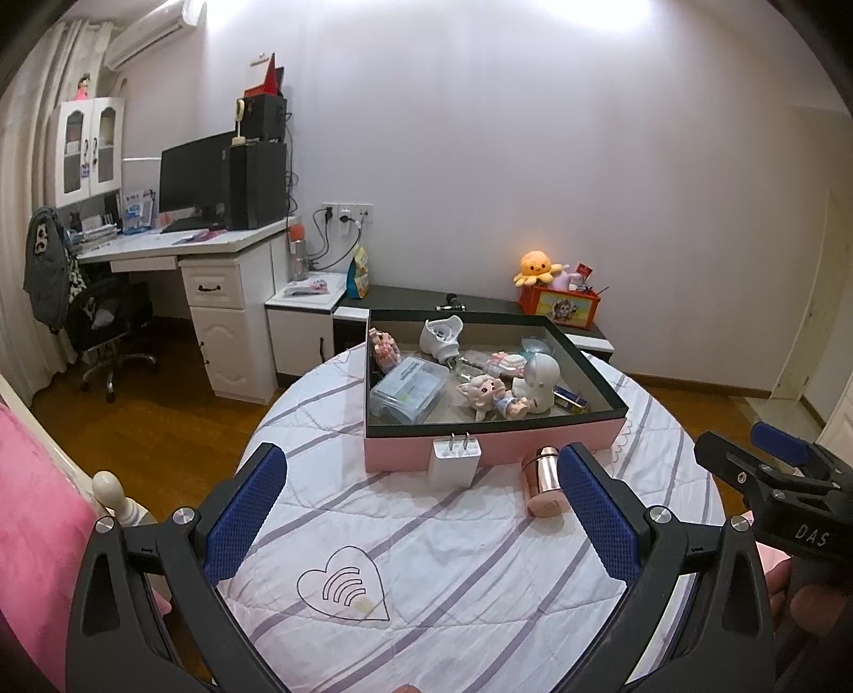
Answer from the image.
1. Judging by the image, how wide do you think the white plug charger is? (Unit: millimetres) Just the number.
42
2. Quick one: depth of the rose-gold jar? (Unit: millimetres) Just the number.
250
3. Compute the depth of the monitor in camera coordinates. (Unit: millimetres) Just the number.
1156
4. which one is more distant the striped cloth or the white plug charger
white plug charger
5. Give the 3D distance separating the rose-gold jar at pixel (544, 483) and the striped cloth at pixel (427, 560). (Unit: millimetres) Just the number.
117
